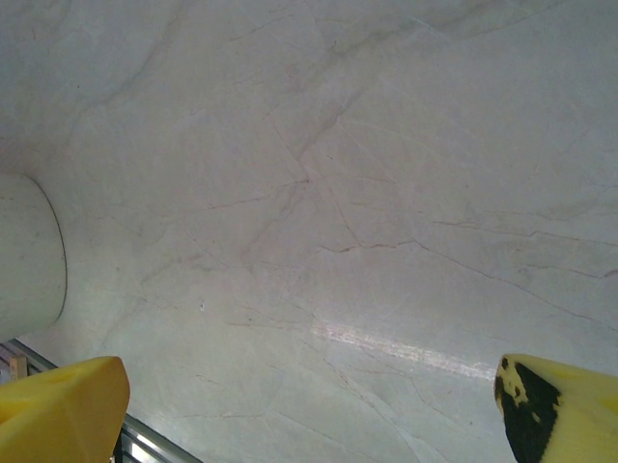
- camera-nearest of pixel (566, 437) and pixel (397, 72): pixel (566, 437)
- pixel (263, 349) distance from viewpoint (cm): 30.3
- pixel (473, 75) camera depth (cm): 19.4
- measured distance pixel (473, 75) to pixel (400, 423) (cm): 21.1
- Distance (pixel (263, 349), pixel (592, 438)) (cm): 26.0
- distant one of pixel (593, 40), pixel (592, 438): pixel (593, 40)
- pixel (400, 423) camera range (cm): 24.2
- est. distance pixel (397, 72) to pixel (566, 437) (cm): 19.5
